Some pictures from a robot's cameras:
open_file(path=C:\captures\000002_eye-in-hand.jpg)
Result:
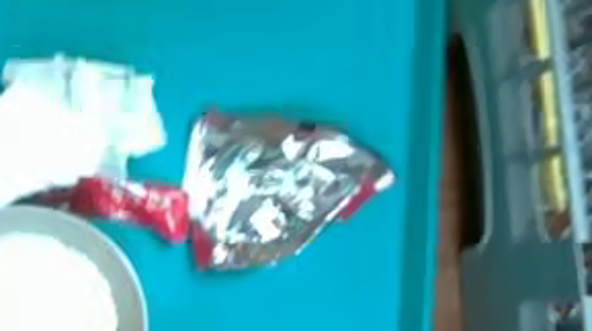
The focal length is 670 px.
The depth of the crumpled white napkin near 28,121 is 328 mm.
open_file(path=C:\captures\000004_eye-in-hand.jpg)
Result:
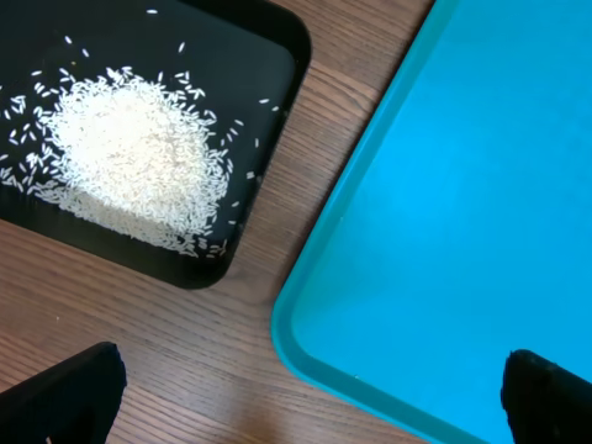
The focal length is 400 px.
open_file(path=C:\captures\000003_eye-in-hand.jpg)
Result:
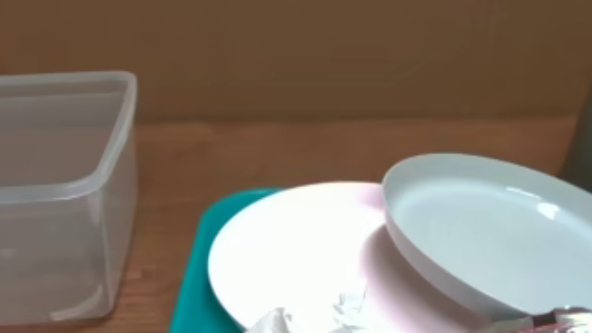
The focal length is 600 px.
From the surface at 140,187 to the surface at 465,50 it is 346 mm.
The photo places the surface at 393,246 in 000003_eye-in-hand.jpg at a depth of 412 mm.
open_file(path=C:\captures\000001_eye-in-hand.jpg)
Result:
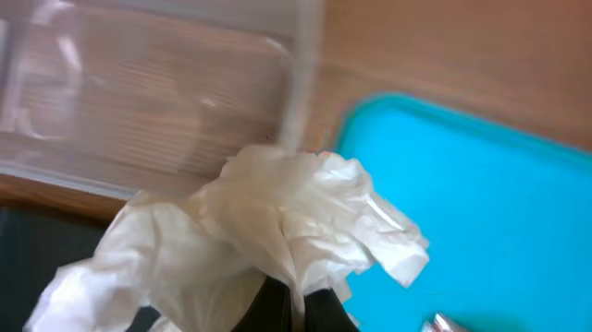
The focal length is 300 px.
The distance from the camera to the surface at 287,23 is 304 mm.
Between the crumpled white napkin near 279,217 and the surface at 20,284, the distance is 384 mm.
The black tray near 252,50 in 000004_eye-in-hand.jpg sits 283 mm from the camera.
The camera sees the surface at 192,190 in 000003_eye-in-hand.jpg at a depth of 496 mm.
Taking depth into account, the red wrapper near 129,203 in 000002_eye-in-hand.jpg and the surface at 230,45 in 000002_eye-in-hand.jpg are 121 mm apart.
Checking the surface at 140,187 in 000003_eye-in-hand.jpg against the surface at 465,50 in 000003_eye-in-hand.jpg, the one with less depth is the surface at 140,187 in 000003_eye-in-hand.jpg.
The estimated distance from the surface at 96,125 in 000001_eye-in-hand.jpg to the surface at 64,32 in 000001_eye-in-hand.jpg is 103 mm.
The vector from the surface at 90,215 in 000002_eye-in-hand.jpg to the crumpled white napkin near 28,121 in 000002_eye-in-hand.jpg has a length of 67 mm.
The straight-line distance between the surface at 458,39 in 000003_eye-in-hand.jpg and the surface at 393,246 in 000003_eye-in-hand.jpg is 277 mm.
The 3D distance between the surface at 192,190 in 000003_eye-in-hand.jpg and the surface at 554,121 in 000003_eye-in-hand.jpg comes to 378 mm.
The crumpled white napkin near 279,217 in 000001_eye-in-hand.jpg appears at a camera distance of 90 mm.
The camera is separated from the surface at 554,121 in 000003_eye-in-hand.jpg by 620 mm.
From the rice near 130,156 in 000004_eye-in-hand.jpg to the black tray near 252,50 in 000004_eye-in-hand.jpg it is 115 mm.
